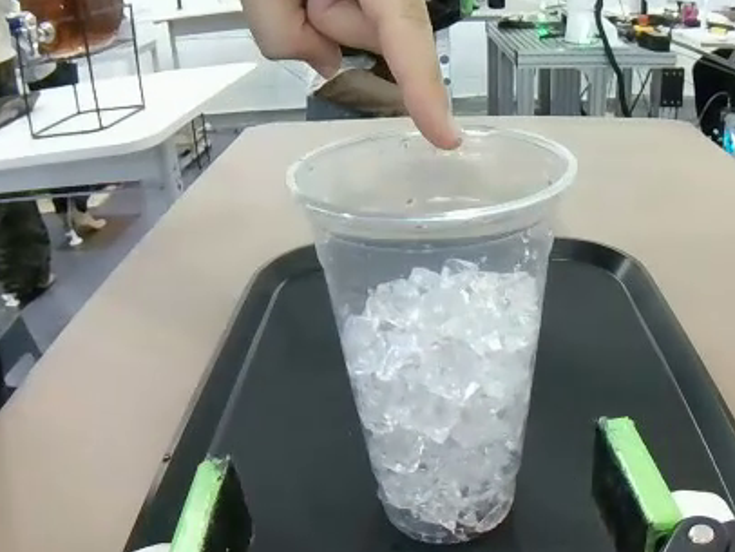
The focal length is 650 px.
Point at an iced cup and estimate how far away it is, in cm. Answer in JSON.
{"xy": [433, 241], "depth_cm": 17.8}
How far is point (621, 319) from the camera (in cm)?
39.6
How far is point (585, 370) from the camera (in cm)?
35.4
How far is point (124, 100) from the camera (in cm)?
99.3
